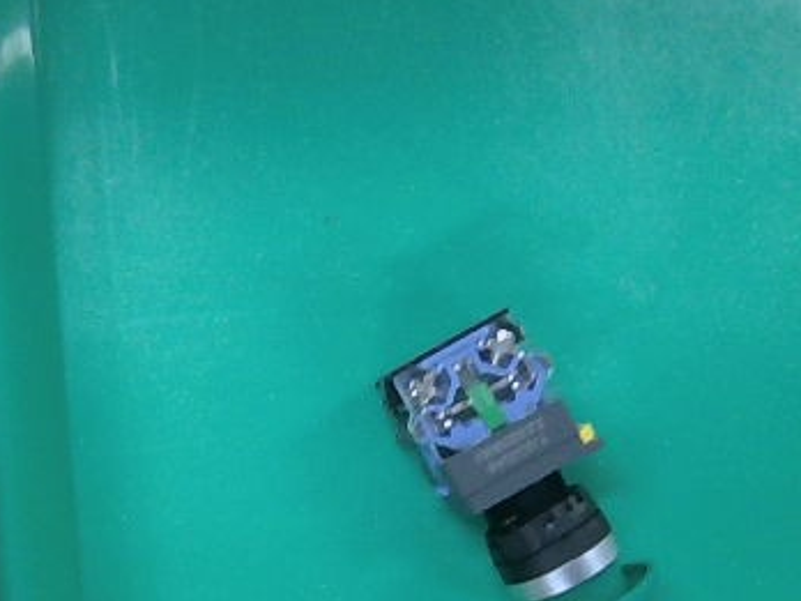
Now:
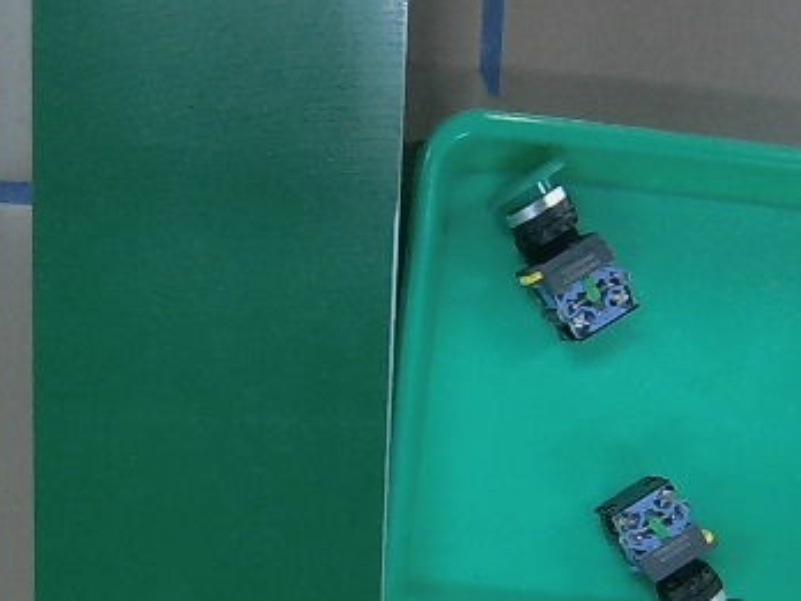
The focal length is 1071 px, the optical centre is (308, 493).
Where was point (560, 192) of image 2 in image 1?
out of view
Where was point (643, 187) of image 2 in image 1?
out of view
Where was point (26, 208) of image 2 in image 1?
out of view
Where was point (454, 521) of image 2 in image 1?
[156, 563]
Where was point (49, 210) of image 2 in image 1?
out of view
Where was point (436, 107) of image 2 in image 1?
out of view
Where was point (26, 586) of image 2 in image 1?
out of view
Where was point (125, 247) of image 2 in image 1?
out of view
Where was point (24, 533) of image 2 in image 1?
out of view
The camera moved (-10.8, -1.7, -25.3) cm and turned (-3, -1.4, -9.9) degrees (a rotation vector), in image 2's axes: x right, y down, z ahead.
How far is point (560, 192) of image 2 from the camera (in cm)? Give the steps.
Same point in image 1: out of view, so can't triangulate
Depth by eye ≈ 49.0 cm
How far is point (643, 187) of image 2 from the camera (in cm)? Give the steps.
Same point in image 1: out of view, so can't triangulate
Depth by eye ≈ 51.7 cm
